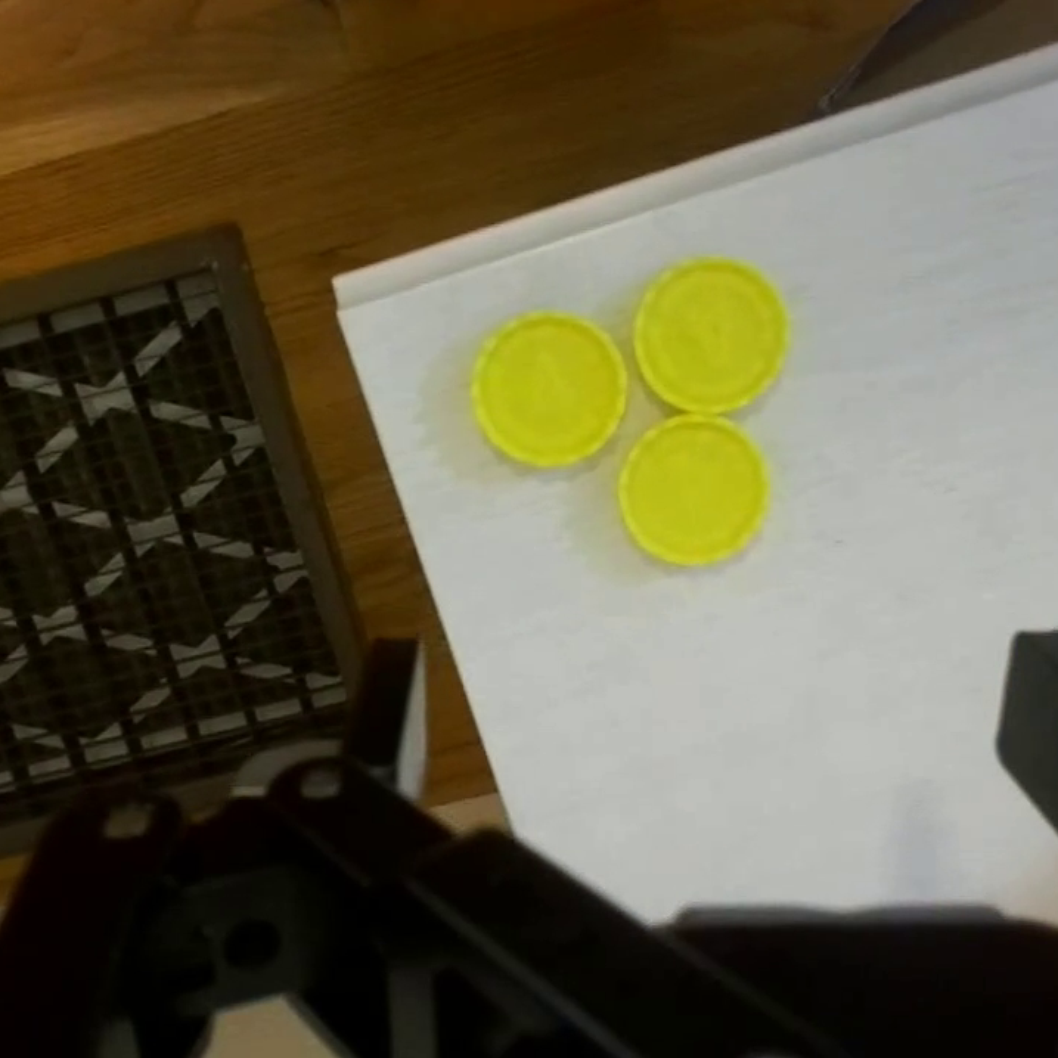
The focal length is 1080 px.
Question: For a two-finger grasp, how wide is the round yellow plastic chip at (691, 489), in mm? Roughly is fine. Tell me briefly.
Answer: Around 31 millimetres, I'd say.

Question: Give me the depth of the round yellow plastic chip at (691, 489). [mm] Roughly is fine. Answer in a sentence.
Answer: The round yellow plastic chip at (691, 489) sits about 229 millimetres away.

